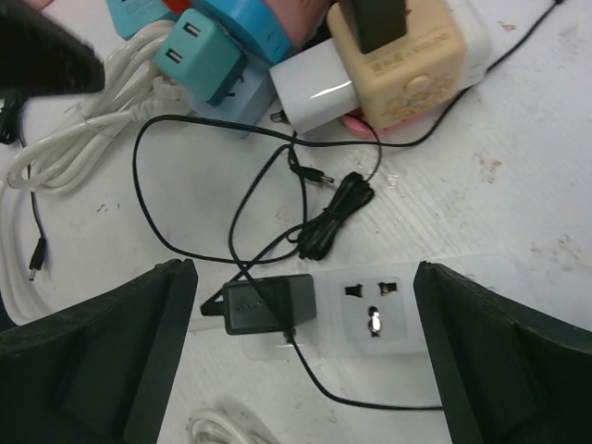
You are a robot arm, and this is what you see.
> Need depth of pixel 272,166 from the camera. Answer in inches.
11.3 in from the camera.
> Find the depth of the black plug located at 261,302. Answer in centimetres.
About 19.2 cm from the camera.
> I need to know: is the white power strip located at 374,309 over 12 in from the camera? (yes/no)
No.
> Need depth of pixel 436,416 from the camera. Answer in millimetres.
The depth is 232 mm.
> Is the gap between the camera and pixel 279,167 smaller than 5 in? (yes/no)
No.
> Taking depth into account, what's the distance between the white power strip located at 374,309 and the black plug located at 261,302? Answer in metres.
Approximately 0.068 m.
